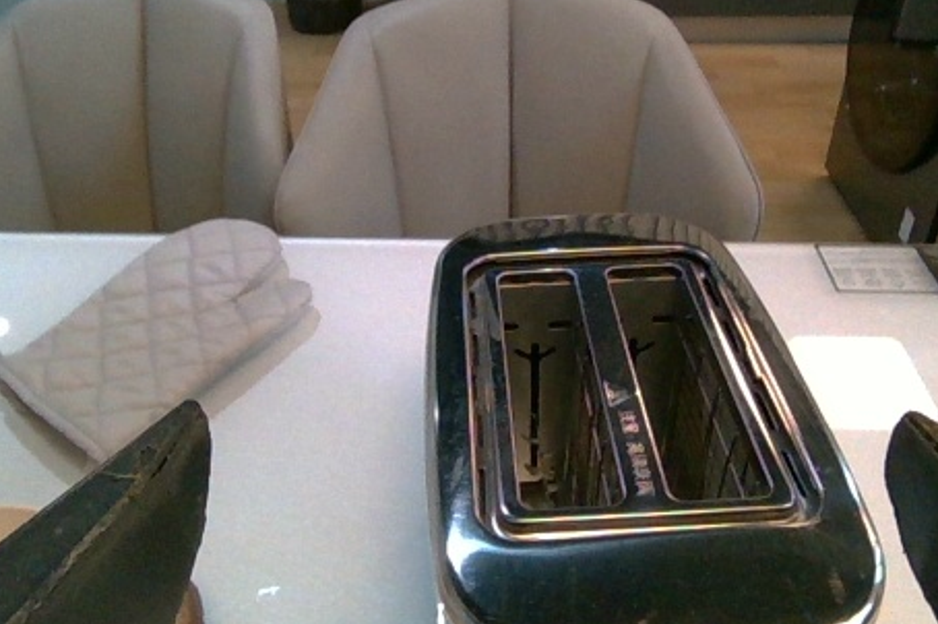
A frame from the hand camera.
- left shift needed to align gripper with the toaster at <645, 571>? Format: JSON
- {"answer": false}
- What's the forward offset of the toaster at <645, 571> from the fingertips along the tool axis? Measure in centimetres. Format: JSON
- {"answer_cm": 9.9}
